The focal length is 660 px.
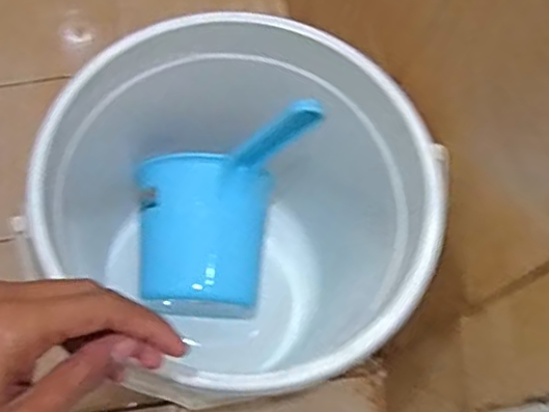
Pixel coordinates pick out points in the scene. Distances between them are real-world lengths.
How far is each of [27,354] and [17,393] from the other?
0.065 feet

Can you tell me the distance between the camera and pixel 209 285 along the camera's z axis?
0.633 m

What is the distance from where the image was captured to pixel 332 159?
0.721m

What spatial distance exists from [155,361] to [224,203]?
0.309 m

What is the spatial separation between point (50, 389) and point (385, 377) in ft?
1.578

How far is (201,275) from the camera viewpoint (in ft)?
2.064

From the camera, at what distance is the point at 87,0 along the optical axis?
0.838 meters

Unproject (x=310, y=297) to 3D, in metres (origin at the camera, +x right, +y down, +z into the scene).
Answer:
(0.034, 0.098, 0.731)

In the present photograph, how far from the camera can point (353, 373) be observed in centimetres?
70.4

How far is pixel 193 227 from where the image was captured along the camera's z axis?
2.049 feet

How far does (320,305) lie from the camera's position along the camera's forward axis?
0.728 m

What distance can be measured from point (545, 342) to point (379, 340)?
0.095 m

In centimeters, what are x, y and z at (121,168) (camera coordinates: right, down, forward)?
(-15.7, -3.8, 65.6)

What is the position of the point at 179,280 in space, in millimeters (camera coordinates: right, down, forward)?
(-94, 72, 630)

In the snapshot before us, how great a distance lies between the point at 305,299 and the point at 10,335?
49.4 cm

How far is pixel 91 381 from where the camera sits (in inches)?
11.82

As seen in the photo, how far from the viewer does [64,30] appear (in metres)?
0.812
